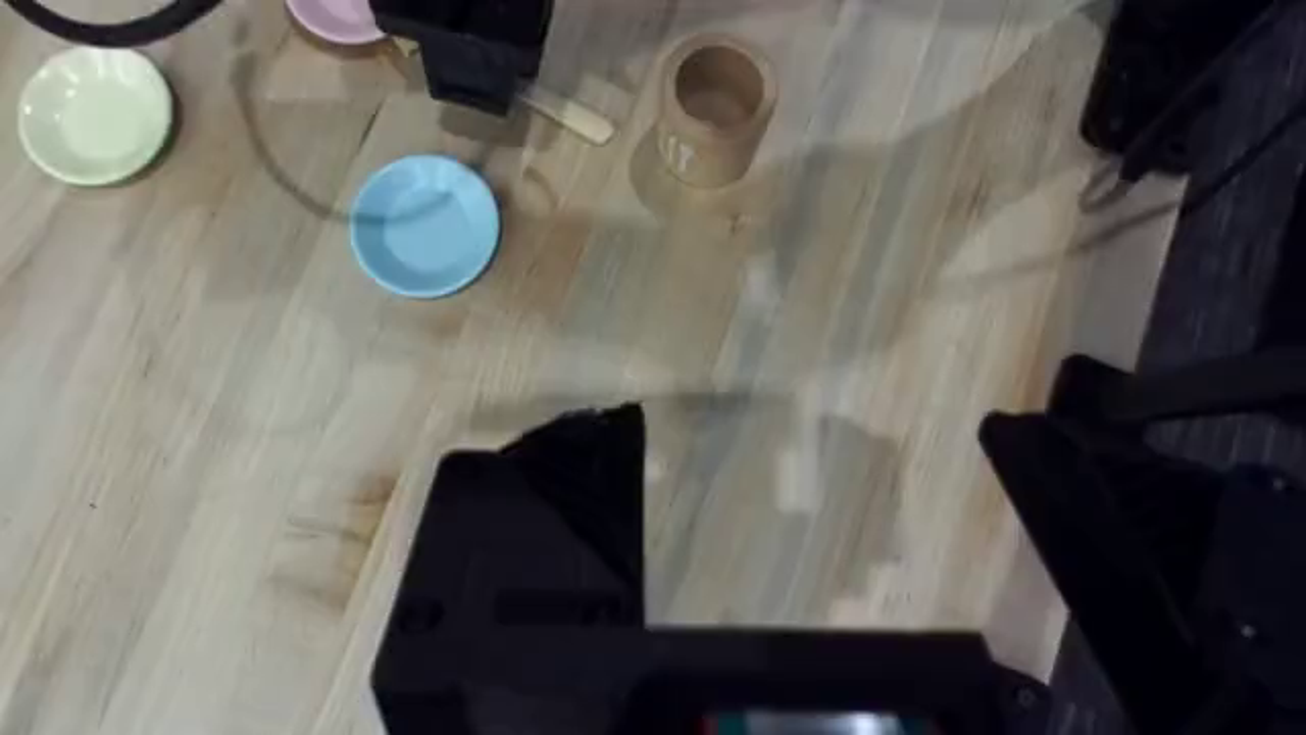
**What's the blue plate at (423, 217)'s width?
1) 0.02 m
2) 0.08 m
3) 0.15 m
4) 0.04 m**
2

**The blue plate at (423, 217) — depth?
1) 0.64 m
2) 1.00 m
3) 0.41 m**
3

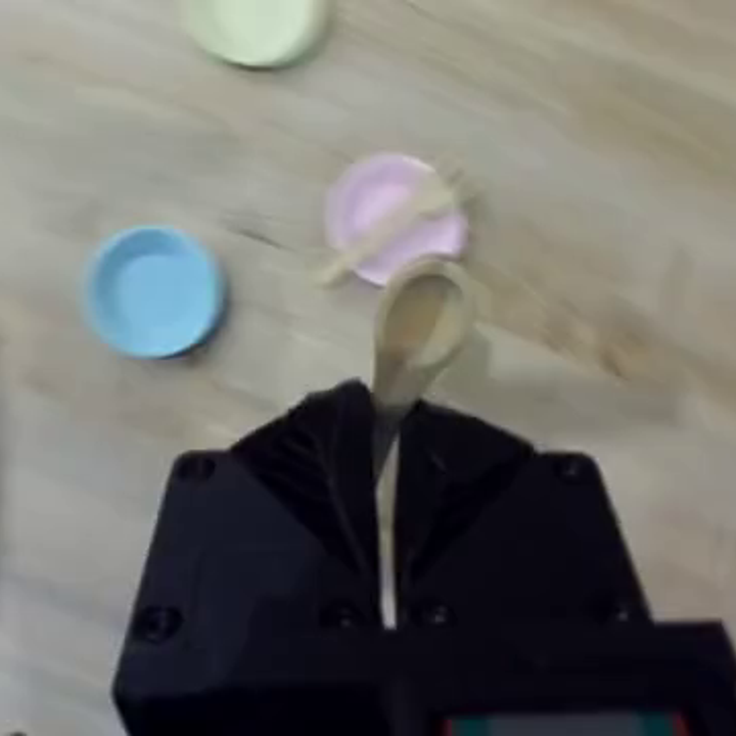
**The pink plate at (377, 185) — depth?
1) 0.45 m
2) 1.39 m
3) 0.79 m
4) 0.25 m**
1

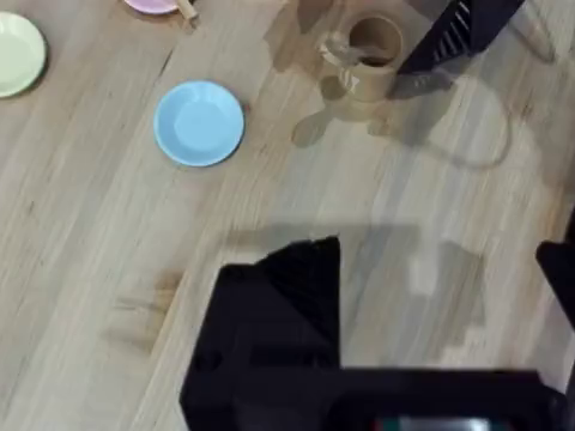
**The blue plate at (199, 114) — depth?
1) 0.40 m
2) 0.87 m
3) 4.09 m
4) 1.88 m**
1

